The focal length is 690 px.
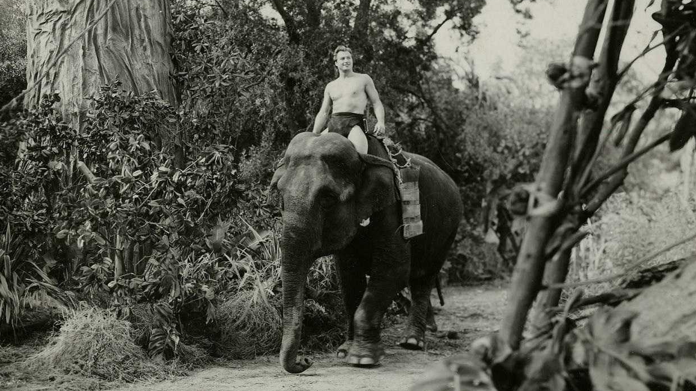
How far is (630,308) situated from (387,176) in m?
4.72

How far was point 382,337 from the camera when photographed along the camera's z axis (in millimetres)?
8477

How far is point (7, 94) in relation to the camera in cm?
1167

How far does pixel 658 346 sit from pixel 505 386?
0.43 metres

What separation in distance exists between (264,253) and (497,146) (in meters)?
10.4

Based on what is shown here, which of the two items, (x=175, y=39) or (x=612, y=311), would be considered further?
(x=175, y=39)

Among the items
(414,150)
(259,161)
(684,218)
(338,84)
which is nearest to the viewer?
(338,84)

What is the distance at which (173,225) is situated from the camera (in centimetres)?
638

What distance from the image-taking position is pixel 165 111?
701 centimetres

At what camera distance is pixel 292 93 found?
12.2 metres

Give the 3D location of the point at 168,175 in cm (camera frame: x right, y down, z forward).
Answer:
(-163, -18, 631)

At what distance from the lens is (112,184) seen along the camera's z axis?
6.21 m

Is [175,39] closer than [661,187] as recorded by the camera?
Yes

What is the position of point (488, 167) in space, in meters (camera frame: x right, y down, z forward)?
(3.32, -0.67, 16.39)

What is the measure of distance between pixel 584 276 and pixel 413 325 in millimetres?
5348

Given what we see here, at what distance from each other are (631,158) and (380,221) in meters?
4.87

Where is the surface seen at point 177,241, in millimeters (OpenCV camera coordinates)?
(-1590, 432, 6482)

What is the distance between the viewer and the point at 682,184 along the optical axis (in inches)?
451

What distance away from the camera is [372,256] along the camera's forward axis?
6992 mm

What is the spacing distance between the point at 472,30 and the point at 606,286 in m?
6.73

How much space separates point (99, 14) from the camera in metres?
7.53

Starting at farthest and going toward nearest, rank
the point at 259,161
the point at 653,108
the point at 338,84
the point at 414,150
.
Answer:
the point at 414,150 → the point at 259,161 → the point at 338,84 → the point at 653,108

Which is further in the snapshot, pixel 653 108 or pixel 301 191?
pixel 301 191
